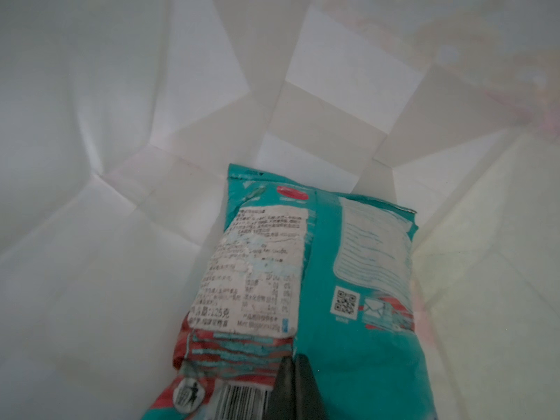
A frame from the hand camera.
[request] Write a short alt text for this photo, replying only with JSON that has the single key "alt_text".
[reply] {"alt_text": "A teal packet with printed labels lying on a pale, creased surface, with dark gripper tips at the bottom edge."}
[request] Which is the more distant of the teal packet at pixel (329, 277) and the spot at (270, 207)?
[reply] spot at (270, 207)
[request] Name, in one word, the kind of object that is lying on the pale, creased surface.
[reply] Packet
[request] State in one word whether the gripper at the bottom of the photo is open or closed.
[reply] Closed
